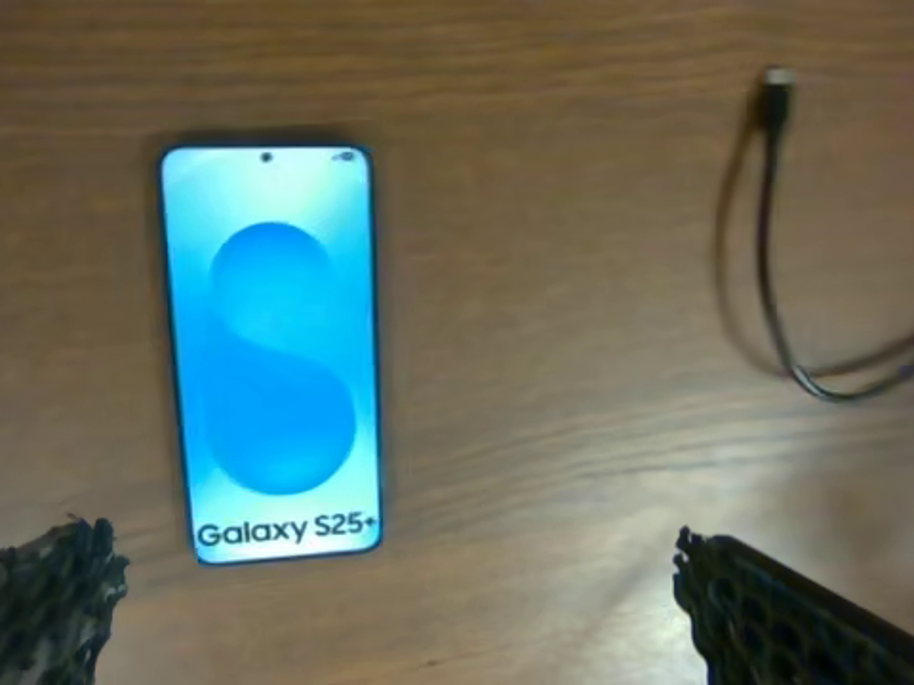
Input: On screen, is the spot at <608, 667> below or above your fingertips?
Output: below
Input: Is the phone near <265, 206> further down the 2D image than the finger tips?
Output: no
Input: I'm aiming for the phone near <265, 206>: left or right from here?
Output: left
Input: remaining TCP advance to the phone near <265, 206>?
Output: about 5.9 in
